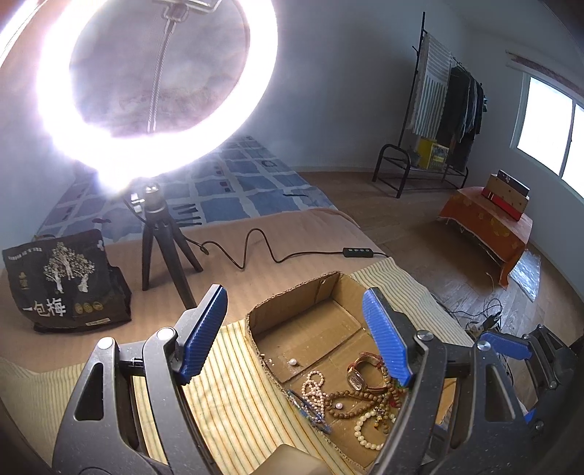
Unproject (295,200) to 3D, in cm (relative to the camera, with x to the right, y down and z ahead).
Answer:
(0.8, -9.0, 67.6)

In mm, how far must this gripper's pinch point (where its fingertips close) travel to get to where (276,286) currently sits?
260

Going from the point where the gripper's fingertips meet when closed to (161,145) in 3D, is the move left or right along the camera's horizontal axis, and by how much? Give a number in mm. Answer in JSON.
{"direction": "left", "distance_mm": 134}

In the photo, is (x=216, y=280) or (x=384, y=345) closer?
(x=384, y=345)

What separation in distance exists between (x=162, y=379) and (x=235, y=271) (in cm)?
35.3

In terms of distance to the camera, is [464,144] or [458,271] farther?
[464,144]

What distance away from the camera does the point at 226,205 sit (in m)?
0.606

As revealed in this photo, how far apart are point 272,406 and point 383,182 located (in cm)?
204.0

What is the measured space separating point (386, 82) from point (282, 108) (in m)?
1.066

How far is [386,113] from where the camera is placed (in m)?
1.820

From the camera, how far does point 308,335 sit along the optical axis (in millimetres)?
296

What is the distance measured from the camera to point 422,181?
7.343ft

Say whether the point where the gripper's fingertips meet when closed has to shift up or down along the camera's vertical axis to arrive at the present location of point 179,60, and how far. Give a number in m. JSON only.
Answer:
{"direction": "up", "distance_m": 0.200}

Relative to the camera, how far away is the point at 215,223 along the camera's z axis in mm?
525

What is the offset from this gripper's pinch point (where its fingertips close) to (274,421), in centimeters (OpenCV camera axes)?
(-2.1, 18.6, 6.1)

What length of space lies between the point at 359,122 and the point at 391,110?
1.410 ft

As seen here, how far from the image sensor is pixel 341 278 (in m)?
0.334

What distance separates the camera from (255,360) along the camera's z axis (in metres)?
0.259

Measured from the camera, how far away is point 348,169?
2043 millimetres

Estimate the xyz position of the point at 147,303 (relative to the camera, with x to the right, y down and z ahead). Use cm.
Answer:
(-23.7, 11.9, 30.0)

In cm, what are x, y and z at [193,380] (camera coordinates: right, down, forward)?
(-12.3, 18.8, 21.6)

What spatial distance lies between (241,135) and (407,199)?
4.560 ft

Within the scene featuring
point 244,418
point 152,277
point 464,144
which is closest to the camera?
point 244,418

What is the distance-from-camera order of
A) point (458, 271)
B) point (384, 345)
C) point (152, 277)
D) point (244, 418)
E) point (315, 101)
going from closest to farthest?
point (384, 345), point (244, 418), point (152, 277), point (458, 271), point (315, 101)

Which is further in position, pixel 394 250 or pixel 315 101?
pixel 315 101

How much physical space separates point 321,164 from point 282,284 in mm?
1670

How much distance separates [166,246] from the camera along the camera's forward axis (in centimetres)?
25.1
